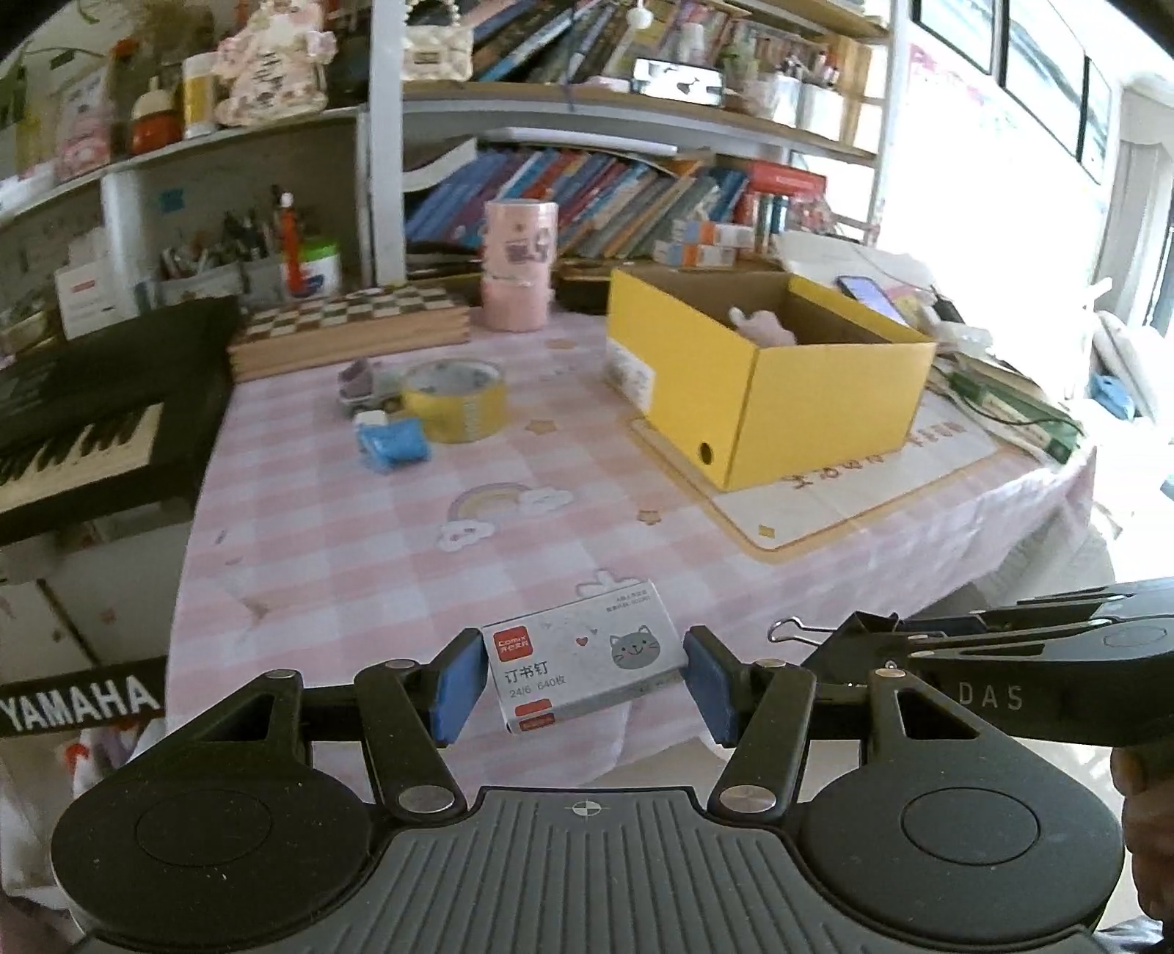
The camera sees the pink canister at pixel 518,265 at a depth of 603 millimetres.
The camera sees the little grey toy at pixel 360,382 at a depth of 448 millimetres.
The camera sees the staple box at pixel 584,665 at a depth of 139 millimetres.
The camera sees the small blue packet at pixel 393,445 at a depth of 393 millimetres.
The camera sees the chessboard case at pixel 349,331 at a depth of 548 millimetres.
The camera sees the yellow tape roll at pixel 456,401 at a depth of 418 millimetres.
